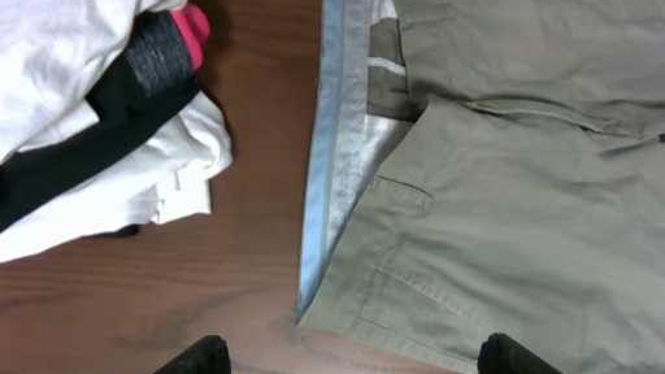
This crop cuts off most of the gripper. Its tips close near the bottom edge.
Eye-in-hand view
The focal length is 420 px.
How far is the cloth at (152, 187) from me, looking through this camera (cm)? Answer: approx. 29.6 cm
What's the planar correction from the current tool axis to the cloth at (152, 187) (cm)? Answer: 14.4 cm to the left, then 4.5 cm down
